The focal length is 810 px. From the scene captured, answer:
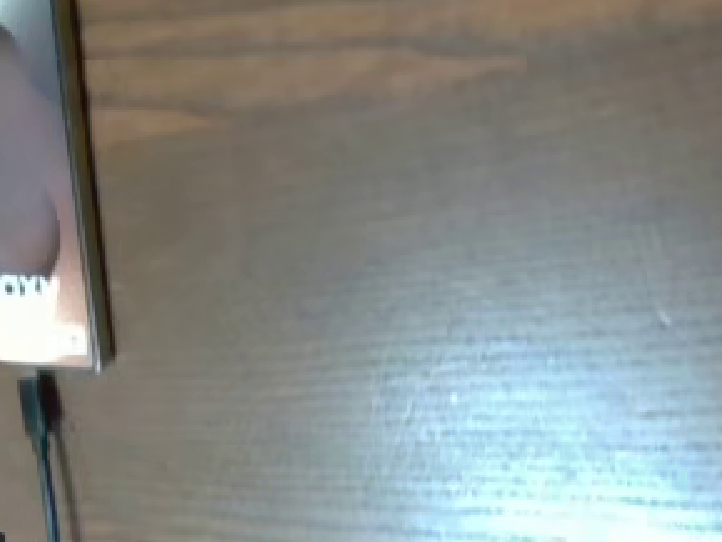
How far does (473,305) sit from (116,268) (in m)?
0.14

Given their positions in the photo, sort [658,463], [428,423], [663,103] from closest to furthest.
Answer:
[663,103] → [658,463] → [428,423]

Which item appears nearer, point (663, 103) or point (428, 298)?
point (663, 103)

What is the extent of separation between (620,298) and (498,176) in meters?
0.05

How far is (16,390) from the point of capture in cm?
33.4

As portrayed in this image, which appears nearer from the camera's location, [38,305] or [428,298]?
[428,298]

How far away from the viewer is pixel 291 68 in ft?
0.86

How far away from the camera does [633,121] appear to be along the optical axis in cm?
23.0

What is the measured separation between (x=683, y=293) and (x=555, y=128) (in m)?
0.06

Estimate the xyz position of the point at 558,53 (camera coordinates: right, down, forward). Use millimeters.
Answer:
(58, -63, 233)

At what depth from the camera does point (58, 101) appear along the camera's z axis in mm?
285

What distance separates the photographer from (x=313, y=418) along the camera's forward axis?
0.944 feet

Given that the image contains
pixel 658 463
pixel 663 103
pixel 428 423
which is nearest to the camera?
pixel 663 103

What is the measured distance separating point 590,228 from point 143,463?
0.631 ft

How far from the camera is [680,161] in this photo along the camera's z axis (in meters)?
0.23

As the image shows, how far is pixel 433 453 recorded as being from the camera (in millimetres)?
275

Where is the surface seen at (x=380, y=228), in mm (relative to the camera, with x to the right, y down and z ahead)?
(7, -14, 263)

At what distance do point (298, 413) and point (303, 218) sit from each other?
0.07m

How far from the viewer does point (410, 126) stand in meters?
0.25

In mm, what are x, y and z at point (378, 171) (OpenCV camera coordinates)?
(6, -32, 259)

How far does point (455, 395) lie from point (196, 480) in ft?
0.36

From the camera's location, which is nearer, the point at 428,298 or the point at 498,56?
the point at 498,56

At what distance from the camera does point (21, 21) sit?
0.928ft
